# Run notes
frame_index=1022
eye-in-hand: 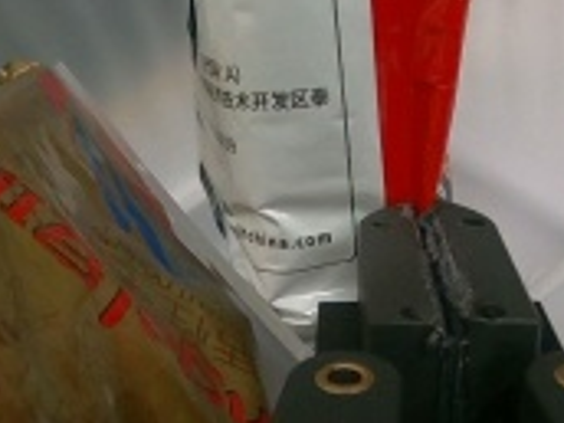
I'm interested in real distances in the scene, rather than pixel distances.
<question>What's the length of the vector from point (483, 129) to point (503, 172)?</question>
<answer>Approx. 1.4 cm</answer>
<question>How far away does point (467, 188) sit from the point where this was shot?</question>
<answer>Approx. 20.3 cm</answer>
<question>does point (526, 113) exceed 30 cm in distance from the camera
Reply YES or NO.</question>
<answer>NO</answer>
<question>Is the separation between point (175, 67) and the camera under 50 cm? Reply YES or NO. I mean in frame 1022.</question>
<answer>YES</answer>
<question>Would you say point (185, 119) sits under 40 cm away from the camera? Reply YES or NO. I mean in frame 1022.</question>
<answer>YES</answer>
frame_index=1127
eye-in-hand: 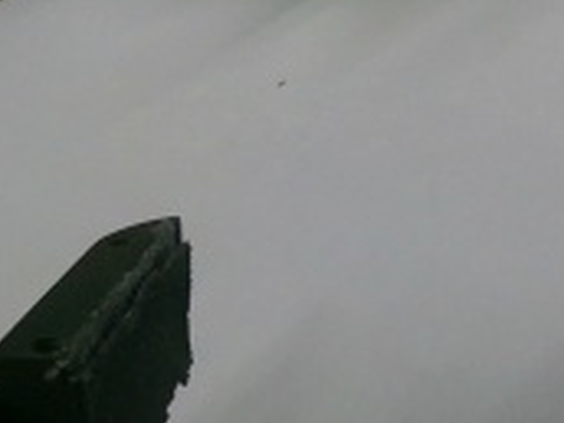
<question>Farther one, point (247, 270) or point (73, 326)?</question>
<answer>Point (247, 270)</answer>
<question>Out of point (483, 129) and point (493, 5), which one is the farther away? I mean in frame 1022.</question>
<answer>Point (483, 129)</answer>
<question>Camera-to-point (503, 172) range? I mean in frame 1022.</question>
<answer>Approx. 20.0 cm</answer>
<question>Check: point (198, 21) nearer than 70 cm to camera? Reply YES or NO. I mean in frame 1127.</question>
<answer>YES</answer>
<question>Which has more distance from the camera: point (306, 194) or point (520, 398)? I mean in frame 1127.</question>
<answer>Point (306, 194)</answer>
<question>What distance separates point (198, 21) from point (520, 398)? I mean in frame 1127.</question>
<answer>Approx. 23.6 cm</answer>
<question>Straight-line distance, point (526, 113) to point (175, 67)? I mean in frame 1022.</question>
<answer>Approx. 10.3 cm</answer>
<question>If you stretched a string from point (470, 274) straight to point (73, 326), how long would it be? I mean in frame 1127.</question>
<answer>Approx. 13.6 cm</answer>
